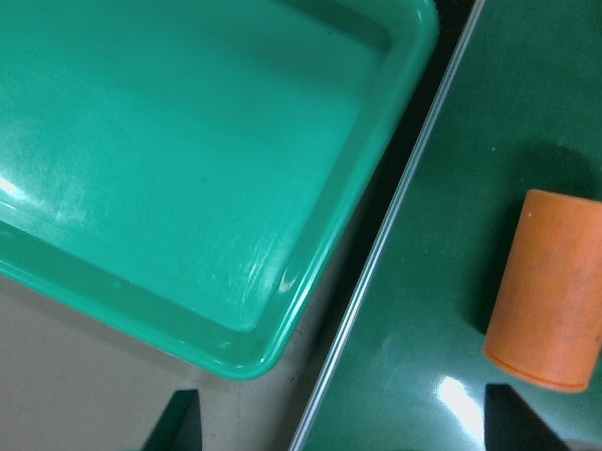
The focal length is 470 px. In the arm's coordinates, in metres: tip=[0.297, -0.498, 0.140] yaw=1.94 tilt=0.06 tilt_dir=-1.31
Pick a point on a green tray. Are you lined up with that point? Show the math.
Green tray: at (185, 139)
Going straight down, the gripper lands at: (337, 323)
Error right in the image: about -0.090 m
Error up in the image: about 0.101 m
Image right, in the arm's axes = (cos(yaw), sin(yaw)) = (cos(1.94), sin(1.94)) = (-0.361, 0.933)
Image up, in the arm's axes = (-sin(yaw), cos(yaw)) = (-0.933, -0.361)
Move = error right * image right + error up * image up = -0.090 * (-0.361, 0.933) + 0.101 * (-0.933, -0.361) = (-0.062, -0.120) m
Target = tip + move = (0.297, -0.498) + (-0.062, -0.120) = (0.235, -0.618) m
Distance to move = sqrt((-0.062)^2 + (-0.120)^2) = 0.135 m
Lined up (within 0.02 m)? 0.135 >= 0.02, so no
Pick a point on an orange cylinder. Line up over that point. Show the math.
Orange cylinder: at (562, 279)
Going straight down, the gripper lands at: (337, 323)
Error right in the image: about 0.092 m
Error up in the image: about 0.031 m
Image right, in the arm's axes = (cos(yaw), sin(yaw)) = (cos(1.94), sin(1.94)) = (-0.361, 0.933)
Image up, in the arm's axes = (-sin(yaw), cos(yaw)) = (-0.933, -0.361)
Move = error right * image right + error up * image up = 0.092 * (-0.361, 0.933) + 0.031 * (-0.933, -0.361) = (-0.062, 0.075) m
Target = tip + move = (0.297, -0.498) + (-0.062, 0.075) = (0.235, -0.423) m
Distance to move = sqrt((-0.062)^2 + 0.075^2) = 0.097 m
Lined up to begin with (within 0.02 m)? 0.097 >= 0.02, so no
